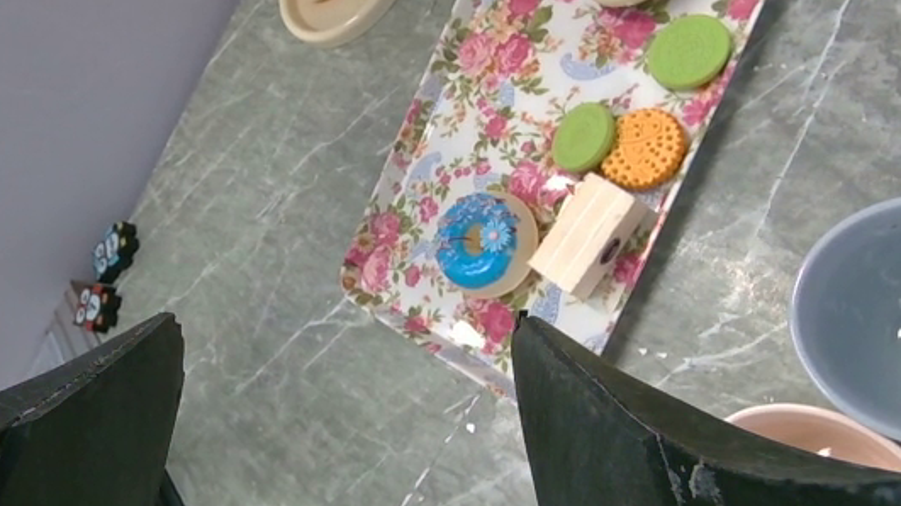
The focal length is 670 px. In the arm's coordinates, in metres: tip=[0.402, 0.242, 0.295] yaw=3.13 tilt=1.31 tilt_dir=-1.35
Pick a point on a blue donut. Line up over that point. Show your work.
Blue donut: at (472, 270)
Going straight down, the gripper lands at: (706, 419)
Error right in the image ~ -0.114 m
Error up in the image ~ 0.094 m
Image right, in the arm's axes = (cos(yaw), sin(yaw)) = (cos(3.13), sin(3.13)) = (-1.000, 0.012)
Image up, in the arm's axes = (-sin(yaw), cos(yaw)) = (-0.012, -1.000)
Move = error right * image right + error up * image up = -0.114 * (-1.000, 0.012) + 0.094 * (-0.012, -1.000) = (0.113, -0.095) m
Goal = tip + move = (0.402, 0.242) + (0.113, -0.095) = (0.515, 0.147) m
Length of the move = sqrt(0.113**2 + (-0.095)**2) = 0.148 m
Lined up before moving (within 0.02 m)? 0.148 >= 0.02, so no
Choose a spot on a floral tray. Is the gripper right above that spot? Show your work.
Floral tray: at (530, 50)
Going straight down, the gripper lands at: (706, 419)
Error right in the image ~ -0.074 m
Error up in the image ~ 0.253 m
Image right, in the arm's axes = (cos(yaw), sin(yaw)) = (cos(3.13), sin(3.13)) = (-1.000, 0.012)
Image up, in the arm's axes = (-sin(yaw), cos(yaw)) = (-0.012, -1.000)
Move = error right * image right + error up * image up = -0.074 * (-1.000, 0.012) + 0.253 * (-0.012, -1.000) = (0.071, -0.254) m
Goal = tip + move = (0.402, 0.242) + (0.071, -0.254) = (0.473, -0.012) m
Length of the move = sqrt(0.071**2 + (-0.254)**2) = 0.264 m
Lined up (within 0.02 m)? 0.264 >= 0.02, so no
